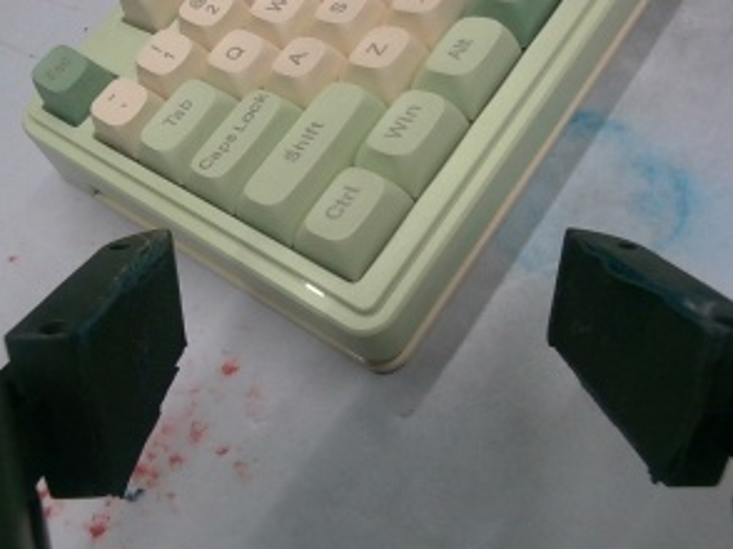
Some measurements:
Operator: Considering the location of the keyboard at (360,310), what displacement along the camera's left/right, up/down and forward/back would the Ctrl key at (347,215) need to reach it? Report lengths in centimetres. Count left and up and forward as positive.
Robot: -0.3, -2.0, -0.1
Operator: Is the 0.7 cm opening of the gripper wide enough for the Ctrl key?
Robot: no
